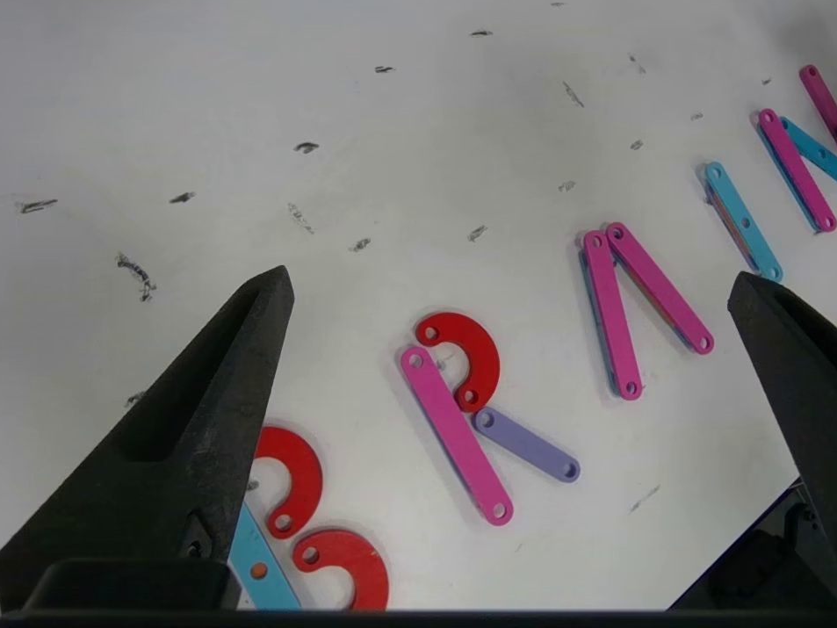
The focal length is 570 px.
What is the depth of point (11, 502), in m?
0.297
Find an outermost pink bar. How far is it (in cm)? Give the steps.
Pixel: (638, 262)
Endpoints: (609, 225), (709, 352)
Apparent size = sqrt((709 - 609)^2 + (352 - 225)^2) = 162 px
Physical size: about 13.0 cm
Depth = focal length * physical size / apparent size = 570 * 13.0 / 162 = 45.7 cm
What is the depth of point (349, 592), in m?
0.342
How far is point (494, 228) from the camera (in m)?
0.421
